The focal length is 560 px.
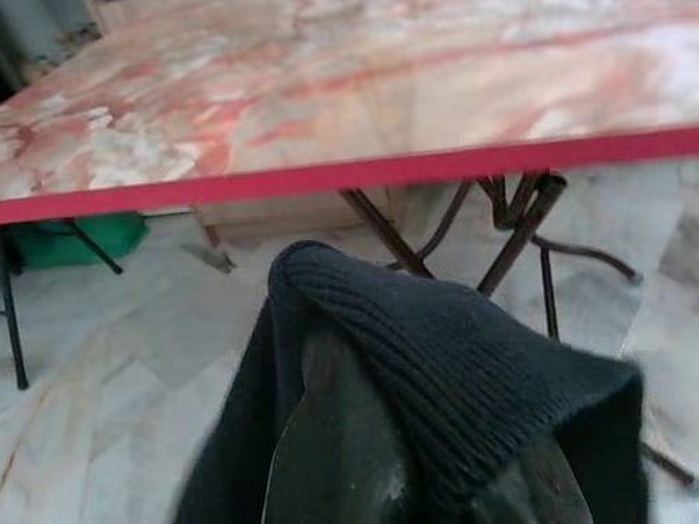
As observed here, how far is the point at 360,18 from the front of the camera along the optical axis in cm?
49.5

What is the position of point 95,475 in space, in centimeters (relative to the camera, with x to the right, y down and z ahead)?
(-50.2, 42.3, 107.7)

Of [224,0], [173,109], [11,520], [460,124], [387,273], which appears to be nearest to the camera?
[387,273]

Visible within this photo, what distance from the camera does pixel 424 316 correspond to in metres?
0.068

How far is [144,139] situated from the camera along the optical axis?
38.7cm

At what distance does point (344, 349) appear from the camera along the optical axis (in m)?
0.072

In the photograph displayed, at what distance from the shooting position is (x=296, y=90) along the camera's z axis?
0.386m

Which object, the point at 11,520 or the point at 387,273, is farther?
the point at 11,520

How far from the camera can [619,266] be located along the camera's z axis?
3.685ft

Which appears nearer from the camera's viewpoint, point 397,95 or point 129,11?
point 397,95

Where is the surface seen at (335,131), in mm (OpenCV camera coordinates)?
(-8, -75, 320)

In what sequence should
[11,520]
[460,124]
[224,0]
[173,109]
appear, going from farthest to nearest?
[11,520], [224,0], [173,109], [460,124]

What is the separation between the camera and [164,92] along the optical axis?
459 mm

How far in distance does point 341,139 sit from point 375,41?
0.526ft

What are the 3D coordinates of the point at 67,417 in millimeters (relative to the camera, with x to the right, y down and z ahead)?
(-630, 347, 1222)

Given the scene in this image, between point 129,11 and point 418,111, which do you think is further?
point 129,11

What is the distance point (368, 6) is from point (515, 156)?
31.8cm

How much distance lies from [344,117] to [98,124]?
0.221 m

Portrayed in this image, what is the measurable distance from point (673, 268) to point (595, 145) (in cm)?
110.6

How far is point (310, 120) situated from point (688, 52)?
21.1 cm

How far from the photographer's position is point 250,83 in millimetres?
422

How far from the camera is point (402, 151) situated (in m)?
0.286

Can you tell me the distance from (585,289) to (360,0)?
885 millimetres
